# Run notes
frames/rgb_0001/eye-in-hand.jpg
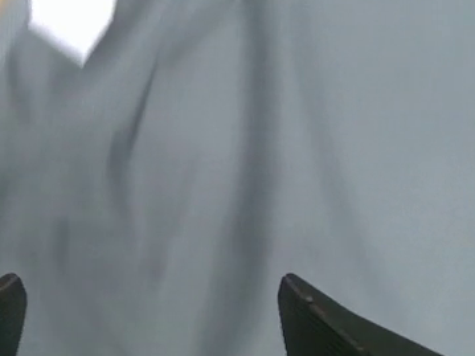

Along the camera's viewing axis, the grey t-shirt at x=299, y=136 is 0.243 m out.
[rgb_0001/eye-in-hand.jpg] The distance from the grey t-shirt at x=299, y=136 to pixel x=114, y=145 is 0.084 m.
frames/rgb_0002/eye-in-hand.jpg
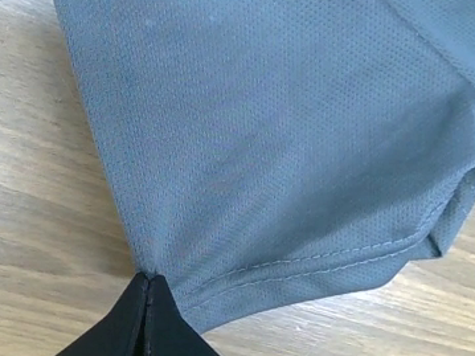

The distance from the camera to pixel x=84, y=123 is 0.160 m.
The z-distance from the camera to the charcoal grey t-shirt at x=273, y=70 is 0.174 m.
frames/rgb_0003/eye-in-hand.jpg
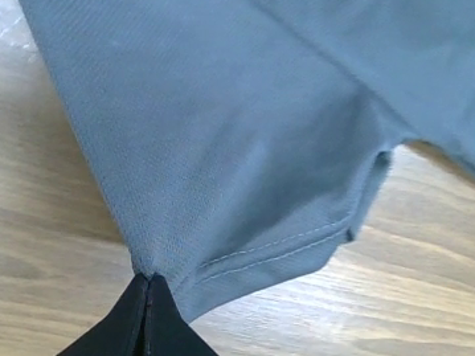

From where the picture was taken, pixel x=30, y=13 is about 0.174 m away.
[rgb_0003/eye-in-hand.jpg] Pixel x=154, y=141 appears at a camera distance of 0.190 m.
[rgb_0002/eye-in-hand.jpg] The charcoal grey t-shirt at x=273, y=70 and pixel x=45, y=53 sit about 0.072 m from each other.
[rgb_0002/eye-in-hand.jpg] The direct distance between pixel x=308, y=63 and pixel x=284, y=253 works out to 0.065 m.
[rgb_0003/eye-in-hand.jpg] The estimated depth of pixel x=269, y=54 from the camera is 0.206 m.
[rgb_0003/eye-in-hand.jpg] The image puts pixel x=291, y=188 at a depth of 0.212 m.
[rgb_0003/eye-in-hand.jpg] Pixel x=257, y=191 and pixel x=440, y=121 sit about 0.086 m from each other.
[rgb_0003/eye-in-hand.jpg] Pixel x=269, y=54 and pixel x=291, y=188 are 0.053 m apart.
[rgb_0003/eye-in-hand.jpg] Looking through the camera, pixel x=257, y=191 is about 0.207 m away.
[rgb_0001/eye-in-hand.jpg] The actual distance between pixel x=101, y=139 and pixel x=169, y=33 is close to 0.054 m.
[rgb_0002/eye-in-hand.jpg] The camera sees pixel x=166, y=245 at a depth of 0.173 m.
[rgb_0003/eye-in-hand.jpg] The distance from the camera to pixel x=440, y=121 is 0.233 m.
